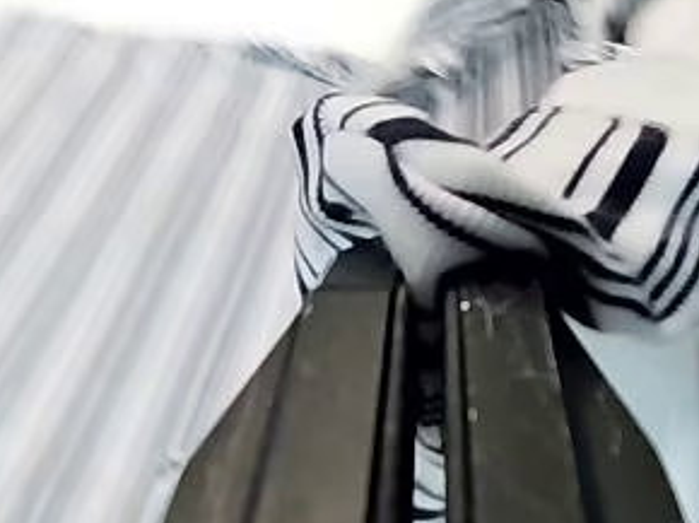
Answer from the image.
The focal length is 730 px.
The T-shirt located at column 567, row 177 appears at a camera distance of 77 mm.
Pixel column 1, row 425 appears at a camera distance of 280 mm.
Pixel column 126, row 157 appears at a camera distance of 359 mm.
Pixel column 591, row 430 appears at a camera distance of 60 mm.
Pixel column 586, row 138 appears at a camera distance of 80 mm.
